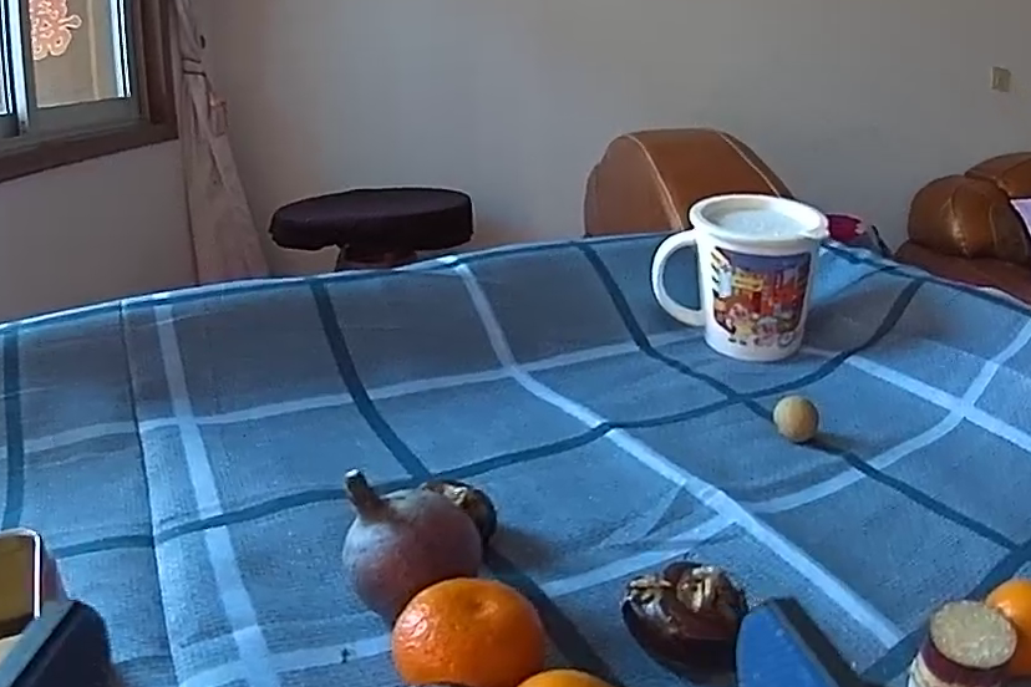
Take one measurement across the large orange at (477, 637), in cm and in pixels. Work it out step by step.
True size ~ 4.7 cm
Edge pixels: (396, 620), (544, 652)
Size in the image = sqrt((544 - 396)**2 + (652 - 620)**2) = 151 px
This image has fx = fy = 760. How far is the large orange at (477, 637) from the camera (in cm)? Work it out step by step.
Depth = focal length * true size / size in the image = 760 * 4.7 / 151 = 23.7 cm
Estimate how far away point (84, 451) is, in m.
0.394
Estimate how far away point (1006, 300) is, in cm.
40.9
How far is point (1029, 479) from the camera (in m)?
0.313
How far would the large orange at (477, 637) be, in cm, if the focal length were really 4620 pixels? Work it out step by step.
Depth = focal length * true size / size in the image = 4620 * 4.7 / 151 = 143.8 cm
